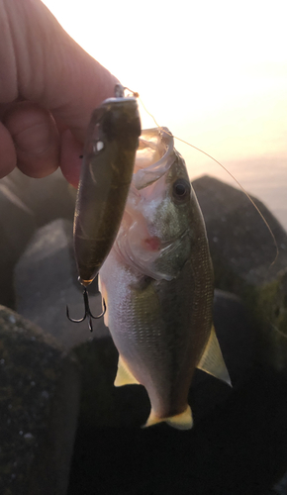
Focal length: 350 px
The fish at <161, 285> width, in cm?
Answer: My estimate is 5.9 cm.
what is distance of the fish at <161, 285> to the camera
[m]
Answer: The fish at <161, 285> sits about 0.178 m away.
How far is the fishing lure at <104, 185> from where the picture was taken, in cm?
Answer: I'd estimate 10.3 cm.
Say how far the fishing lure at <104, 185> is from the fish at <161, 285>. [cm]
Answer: Roughly 8.7 cm.
